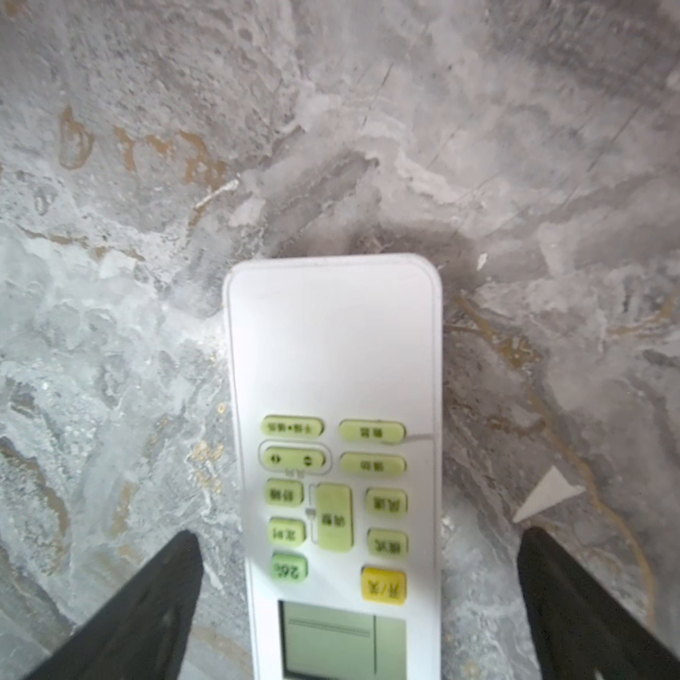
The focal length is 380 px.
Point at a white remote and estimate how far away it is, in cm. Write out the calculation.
Pixel: (334, 364)
Edges: (238, 470), (441, 466)
Span in pixels = sqrt((441 - 238)^2 + (470 - 466)^2) = 203 px
Actual span: about 5.4 cm
Distance from the camera = focal length * actual span / span in pixels = 380 * 5.4 / 203 = 10.1 cm
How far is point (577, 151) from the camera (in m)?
0.089
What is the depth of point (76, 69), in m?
0.113
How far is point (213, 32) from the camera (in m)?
0.103
